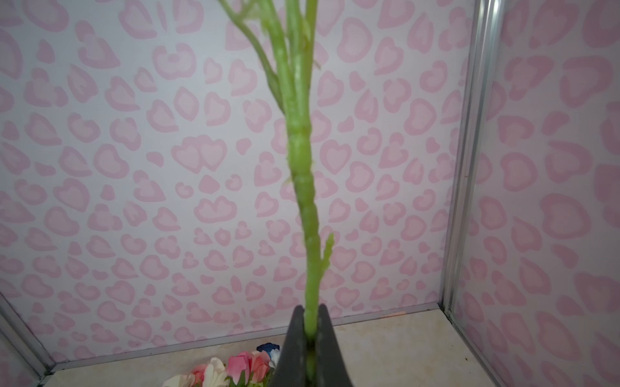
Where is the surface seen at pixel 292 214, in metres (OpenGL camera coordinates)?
(-0.040, -0.046, -0.545)

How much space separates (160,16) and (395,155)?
0.54 meters

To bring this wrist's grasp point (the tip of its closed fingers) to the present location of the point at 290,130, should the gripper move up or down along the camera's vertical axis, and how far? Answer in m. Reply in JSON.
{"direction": "up", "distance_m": 0.066}

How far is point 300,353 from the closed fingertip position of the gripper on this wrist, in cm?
2.7

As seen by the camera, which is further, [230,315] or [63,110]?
[230,315]

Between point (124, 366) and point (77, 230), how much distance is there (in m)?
0.38

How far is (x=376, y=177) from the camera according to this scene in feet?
1.72

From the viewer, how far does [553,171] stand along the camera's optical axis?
35.4 centimetres

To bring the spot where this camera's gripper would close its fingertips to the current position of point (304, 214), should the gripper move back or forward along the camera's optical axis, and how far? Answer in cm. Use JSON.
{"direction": "back", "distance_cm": 3.4}

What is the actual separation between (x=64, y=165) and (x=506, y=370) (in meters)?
1.08

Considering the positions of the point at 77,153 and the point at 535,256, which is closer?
the point at 535,256

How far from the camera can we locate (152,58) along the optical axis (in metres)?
0.42

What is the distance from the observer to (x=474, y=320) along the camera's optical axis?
0.58 meters

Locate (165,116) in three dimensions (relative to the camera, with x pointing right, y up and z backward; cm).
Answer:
(-30.0, 15.5, -45.6)

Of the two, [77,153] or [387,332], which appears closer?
[77,153]

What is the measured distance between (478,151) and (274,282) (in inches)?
23.08

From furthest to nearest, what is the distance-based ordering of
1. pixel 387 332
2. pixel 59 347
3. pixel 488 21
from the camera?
pixel 59 347, pixel 387 332, pixel 488 21

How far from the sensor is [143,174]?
490 millimetres

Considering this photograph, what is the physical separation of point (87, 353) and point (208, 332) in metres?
0.37

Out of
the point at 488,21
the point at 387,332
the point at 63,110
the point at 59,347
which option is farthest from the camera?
the point at 59,347

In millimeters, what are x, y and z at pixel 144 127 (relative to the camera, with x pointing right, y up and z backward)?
(-348, 135, -460)

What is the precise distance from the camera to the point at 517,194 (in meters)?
0.42

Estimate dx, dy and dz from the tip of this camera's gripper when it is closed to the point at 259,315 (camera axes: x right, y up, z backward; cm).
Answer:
(-14.2, -28.4, -54.7)

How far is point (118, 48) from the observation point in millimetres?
412

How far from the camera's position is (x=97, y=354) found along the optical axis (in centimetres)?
64.7

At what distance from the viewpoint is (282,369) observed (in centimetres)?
6.2

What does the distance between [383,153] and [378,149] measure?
15 millimetres
